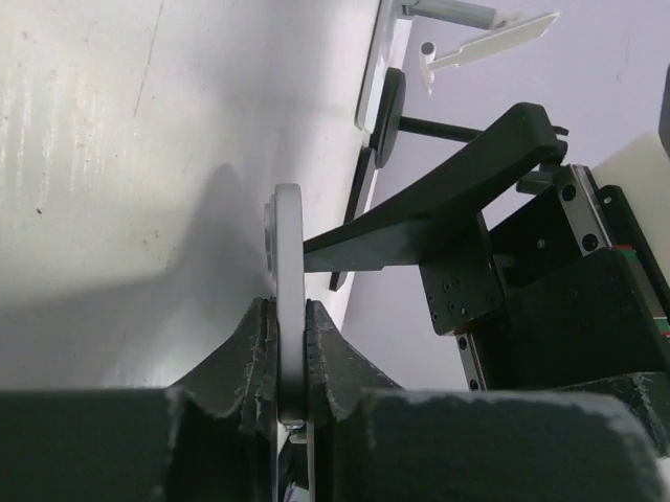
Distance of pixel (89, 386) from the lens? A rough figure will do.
It's 0.10 m away.
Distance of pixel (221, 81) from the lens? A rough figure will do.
It's 0.13 m away.
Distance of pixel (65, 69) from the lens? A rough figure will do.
It's 0.07 m away.
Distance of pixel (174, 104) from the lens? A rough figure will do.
It's 0.11 m away.
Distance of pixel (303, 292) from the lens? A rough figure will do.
It's 0.12 m away.
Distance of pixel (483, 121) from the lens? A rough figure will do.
It's 0.69 m away.
